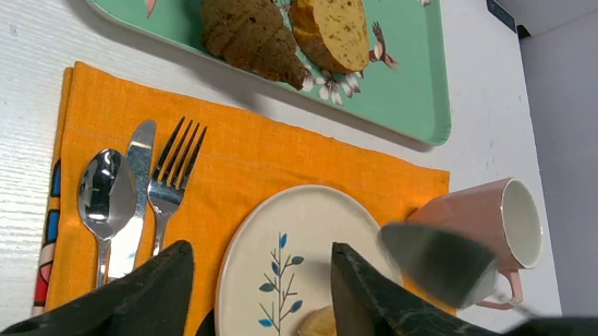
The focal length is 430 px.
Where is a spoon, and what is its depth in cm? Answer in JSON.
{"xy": [106, 189], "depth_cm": 25.6}
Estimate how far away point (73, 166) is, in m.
0.26
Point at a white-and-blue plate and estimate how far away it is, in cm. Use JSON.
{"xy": [276, 270], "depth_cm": 33.7}
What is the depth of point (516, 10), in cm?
77.5
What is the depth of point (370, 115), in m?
0.46
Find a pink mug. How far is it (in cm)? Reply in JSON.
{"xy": [496, 213], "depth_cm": 37.3}
